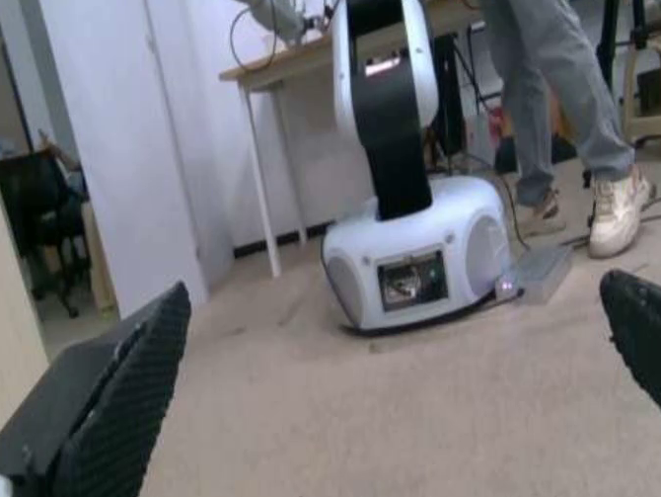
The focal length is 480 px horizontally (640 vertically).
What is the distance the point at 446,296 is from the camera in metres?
1.061

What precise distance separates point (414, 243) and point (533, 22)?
521 millimetres

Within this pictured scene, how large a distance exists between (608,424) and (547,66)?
29.69 inches

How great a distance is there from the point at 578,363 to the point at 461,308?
31.2cm

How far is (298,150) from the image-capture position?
202.3 cm

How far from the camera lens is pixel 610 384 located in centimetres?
73.3

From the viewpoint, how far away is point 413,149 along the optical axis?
3.570 feet

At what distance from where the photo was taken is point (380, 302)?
3.617 ft

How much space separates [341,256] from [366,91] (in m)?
0.288

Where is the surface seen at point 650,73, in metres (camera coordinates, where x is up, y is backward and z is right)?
(0.504, -1.802, 1.232)

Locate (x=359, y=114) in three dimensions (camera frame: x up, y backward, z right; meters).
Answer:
(0.218, -1.056, 0.065)

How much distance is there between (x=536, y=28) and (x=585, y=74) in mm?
145

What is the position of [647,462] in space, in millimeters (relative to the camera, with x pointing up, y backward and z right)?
(-204, -583, 403)

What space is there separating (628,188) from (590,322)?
41.5 centimetres

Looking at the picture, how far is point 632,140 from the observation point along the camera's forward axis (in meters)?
1.948

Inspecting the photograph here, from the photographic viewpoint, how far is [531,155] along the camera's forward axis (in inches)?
56.97

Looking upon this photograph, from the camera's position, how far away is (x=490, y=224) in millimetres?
1082

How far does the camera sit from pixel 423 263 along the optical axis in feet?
3.505
